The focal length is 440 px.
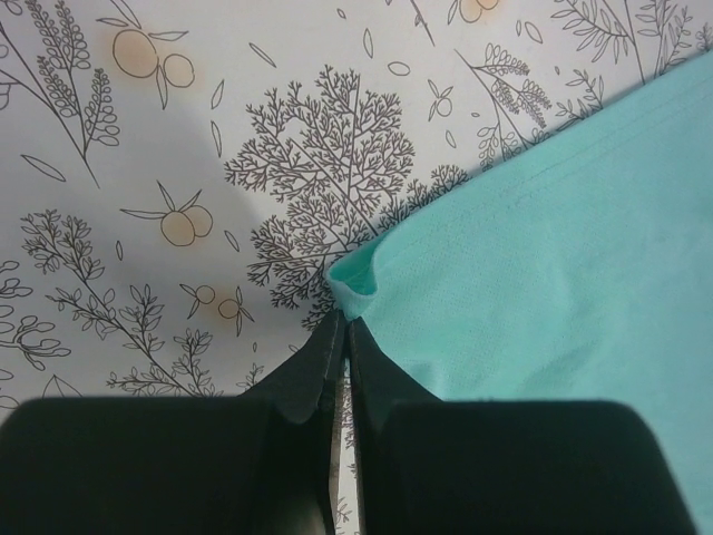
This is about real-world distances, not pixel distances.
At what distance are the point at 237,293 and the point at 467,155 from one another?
0.091 m

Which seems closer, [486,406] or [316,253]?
[486,406]

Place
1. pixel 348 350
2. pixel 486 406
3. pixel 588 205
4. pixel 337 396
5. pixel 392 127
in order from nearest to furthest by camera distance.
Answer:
pixel 486 406 → pixel 337 396 → pixel 348 350 → pixel 392 127 → pixel 588 205

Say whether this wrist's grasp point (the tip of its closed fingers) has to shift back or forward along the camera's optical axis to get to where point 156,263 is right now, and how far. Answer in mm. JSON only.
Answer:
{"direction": "back", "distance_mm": 18}

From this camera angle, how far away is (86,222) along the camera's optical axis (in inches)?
4.81

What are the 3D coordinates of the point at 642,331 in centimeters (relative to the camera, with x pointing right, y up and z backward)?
(13.7, -2.8, -20.1)

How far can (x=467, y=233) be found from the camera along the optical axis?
0.156 meters

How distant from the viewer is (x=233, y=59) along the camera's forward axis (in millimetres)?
120

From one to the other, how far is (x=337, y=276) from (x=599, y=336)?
127mm

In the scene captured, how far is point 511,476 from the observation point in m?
0.029

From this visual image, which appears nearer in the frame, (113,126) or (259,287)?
(113,126)

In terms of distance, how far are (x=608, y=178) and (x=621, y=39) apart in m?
0.049

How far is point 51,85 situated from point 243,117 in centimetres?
4.8

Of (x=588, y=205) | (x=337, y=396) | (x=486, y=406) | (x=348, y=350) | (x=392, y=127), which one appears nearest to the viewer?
(x=486, y=406)

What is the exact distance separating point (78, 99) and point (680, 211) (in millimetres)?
227

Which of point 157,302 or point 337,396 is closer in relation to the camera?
point 337,396

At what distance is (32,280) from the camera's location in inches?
4.82

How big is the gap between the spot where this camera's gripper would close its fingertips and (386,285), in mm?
20

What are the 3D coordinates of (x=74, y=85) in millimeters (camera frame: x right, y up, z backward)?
(-70, 48, -111)

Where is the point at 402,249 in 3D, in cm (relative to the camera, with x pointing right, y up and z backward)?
(1.9, 0.8, -15.1)

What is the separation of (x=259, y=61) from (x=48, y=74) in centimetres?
5.3

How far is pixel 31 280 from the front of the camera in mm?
122

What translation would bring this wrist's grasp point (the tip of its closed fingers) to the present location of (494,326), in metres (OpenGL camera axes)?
(0.059, -0.003, -0.021)

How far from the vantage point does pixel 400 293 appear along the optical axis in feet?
0.505

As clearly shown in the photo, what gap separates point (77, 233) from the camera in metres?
0.122

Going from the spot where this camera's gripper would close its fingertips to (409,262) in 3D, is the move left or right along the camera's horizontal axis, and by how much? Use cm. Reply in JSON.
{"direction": "right", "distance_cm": 2.3}

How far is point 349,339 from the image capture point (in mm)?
118
